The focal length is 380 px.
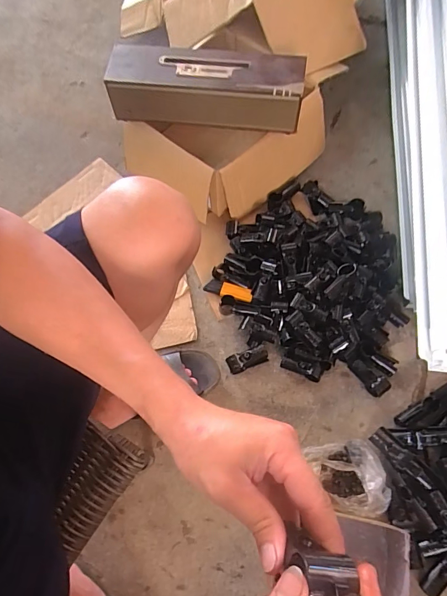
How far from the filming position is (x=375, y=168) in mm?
979

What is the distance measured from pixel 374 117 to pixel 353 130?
8.0cm

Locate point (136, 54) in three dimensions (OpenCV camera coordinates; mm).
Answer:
(-175, -469, 850)

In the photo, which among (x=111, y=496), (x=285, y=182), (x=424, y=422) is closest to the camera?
(x=111, y=496)

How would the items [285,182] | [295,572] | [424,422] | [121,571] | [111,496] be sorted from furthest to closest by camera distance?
1. [285,182]
2. [424,422]
3. [121,571]
4. [111,496]
5. [295,572]

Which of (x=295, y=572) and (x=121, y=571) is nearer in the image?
(x=295, y=572)

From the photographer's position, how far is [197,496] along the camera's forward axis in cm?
64.7

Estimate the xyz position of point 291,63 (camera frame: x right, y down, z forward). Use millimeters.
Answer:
(129, -429, 808)

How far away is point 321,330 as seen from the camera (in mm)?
748

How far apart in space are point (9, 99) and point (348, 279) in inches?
44.02

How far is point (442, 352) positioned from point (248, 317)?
1.167 ft

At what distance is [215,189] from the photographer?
85.3cm

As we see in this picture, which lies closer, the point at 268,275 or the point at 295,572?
the point at 295,572

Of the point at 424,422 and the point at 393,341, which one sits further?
the point at 393,341

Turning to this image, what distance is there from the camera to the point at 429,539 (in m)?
0.591

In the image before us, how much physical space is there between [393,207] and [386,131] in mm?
259

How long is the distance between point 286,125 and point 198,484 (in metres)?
0.760

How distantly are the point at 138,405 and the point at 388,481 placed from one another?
1.802ft

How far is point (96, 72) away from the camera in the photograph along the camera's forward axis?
1.225 m

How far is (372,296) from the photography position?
0.783 metres

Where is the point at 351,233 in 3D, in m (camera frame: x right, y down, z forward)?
(0.277, -0.122, 0.857)

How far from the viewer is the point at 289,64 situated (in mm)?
810

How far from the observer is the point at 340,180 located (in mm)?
965
